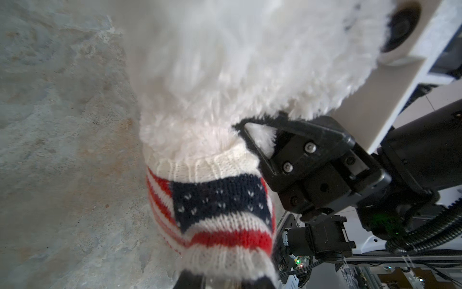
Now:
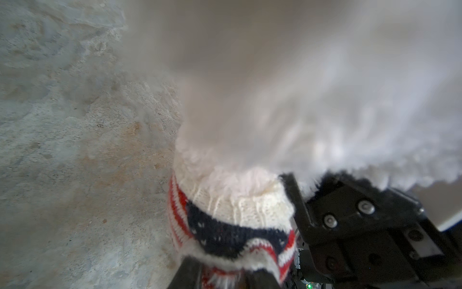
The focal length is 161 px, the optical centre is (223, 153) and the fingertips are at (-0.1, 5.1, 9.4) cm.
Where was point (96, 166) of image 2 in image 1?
[95, 159]
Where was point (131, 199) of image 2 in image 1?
[129, 187]
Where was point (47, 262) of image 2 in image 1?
[60, 240]
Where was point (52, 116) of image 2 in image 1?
[52, 116]
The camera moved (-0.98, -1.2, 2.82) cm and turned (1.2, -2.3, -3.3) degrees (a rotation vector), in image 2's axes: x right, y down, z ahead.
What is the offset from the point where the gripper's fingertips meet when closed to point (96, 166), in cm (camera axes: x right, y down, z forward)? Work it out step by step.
Match in image 1: (95, 159)
Lens distortion: small
Without the rotation = (95, 159) rotated by (-1.2, 2.3, 3.3) degrees = (105, 155)
Shift in y = 155 − 166 = -11 px
Pixels from centre = 155 − 153 = 2 px
Depth = (focal length × move down − pixels from centre × move ahead) ÷ shift = (161 × (-1.2) − 2 × 2.82) ÷ (-11) = (-193.2 − 5.64) ÷ (-11) = -198.84 ÷ (-11) = 18.1 cm
Right of the camera ≈ -14.2 cm
Down from the camera ≈ 1.3 cm
From the fingertips = (right, down, depth) − fingertips = (-14.2, 1.3, 18.1) − (-0.1, 5.1, 9.4) = (-14.1, -3.8, 8.7) cm
Is that point where the fingertips would close? no
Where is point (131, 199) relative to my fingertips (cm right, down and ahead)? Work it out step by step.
Match in image 1: (129, 187)
Lens distortion: small
Without the rotation = (129, 187) rotated by (-1.2, 2.3, 3.3) degrees = (135, 185)
Shift in y = 185 − 199 = -14 px
Pixels from centre = 185 − 153 = 32 px
Depth = (focal length × move down − pixels from centre × move ahead) ÷ shift = (161 × (-1.2) − 32 × 2.82) ÷ (-14) = (-193.2 − 90.24) ÷ (-14) = -283.44 ÷ (-14) = 20.2 cm
Right of the camera ≈ -11.4 cm
Down from the camera ≈ 5.3 cm
From the fingertips = (right, down, depth) − fingertips = (-11.4, 5.3, 20.2) − (-0.1, 5.1, 9.4) = (-11.3, 0.2, 10.8) cm
Is that point where the fingertips would close? no
